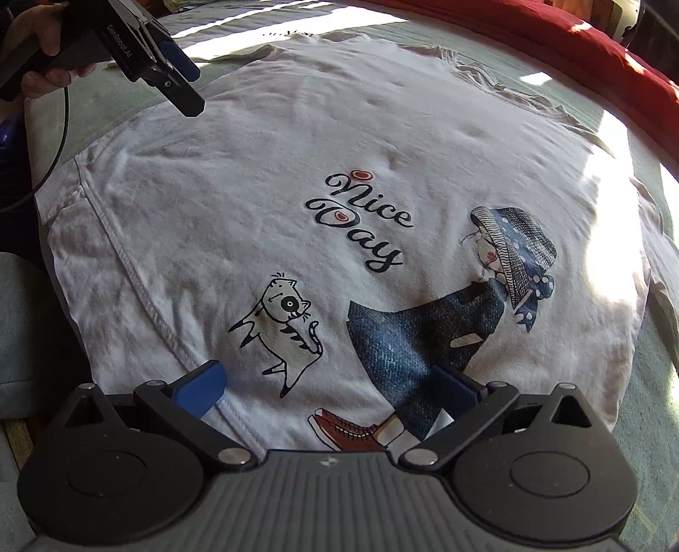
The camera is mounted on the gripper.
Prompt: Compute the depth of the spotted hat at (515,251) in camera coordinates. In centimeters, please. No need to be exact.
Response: 17 cm

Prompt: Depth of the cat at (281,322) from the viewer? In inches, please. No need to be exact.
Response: 6 in

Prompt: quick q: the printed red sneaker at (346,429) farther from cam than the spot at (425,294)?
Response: no

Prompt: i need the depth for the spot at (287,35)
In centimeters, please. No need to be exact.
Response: 38 cm

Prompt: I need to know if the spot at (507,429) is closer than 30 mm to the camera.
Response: no

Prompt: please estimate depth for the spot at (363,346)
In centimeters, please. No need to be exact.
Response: 15 cm

